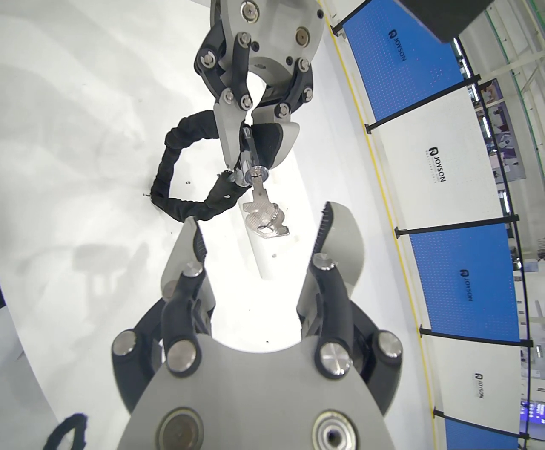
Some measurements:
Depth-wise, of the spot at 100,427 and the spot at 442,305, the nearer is the spot at 100,427.
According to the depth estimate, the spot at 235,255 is 0.5 m from the camera.
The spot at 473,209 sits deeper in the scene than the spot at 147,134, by 1.8 m.
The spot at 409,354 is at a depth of 2.4 m.
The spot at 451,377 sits 2.6 m from the camera.
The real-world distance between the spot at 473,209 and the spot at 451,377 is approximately 2.4 m.
